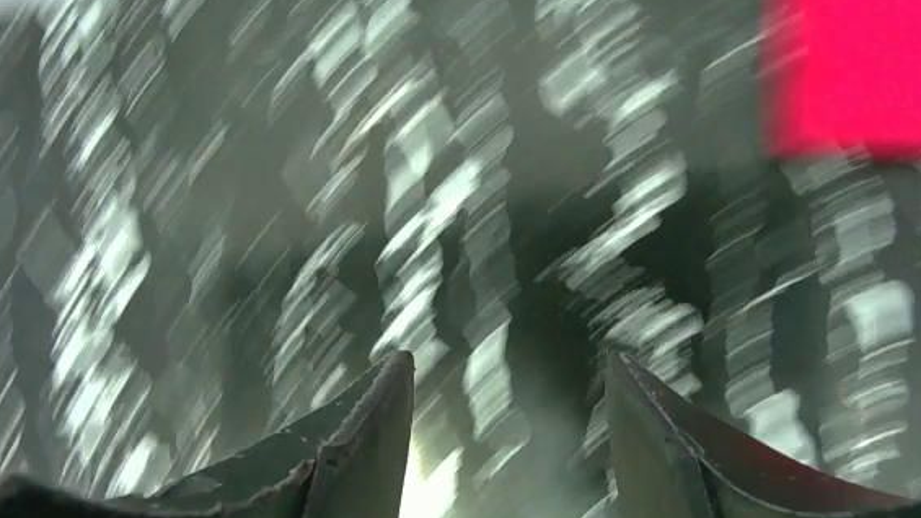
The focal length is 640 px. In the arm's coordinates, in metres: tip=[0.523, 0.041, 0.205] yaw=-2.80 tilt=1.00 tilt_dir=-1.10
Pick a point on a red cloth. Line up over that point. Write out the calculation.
Red cloth: pixel (902, 52)
Where the gripper would land: (583, 361)
Offset right in the picture: about 0.161 m
Offset up in the picture: about 0.150 m
Picture right, in the arm's axes = (cos(yaw), sin(yaw)) = (cos(-2.80), sin(-2.80)) = (-0.942, -0.335)
Picture up, in the arm's axes = (-sin(yaw), cos(yaw)) = (0.335, -0.942)
Move = offset right * picture right + offset up * picture up = 0.161 * (-0.942, -0.335) + 0.150 * (0.335, -0.942) = (-0.101, -0.195) m
Goal = tip + move = (0.523, 0.041) + (-0.101, -0.195) = (0.422, -0.154) m
Length of the move = sqrt((-0.101)^2 + (-0.195)^2) = 0.220 m
Lined up to begin with (within 0.02 m)? 0.220 >= 0.02, so no
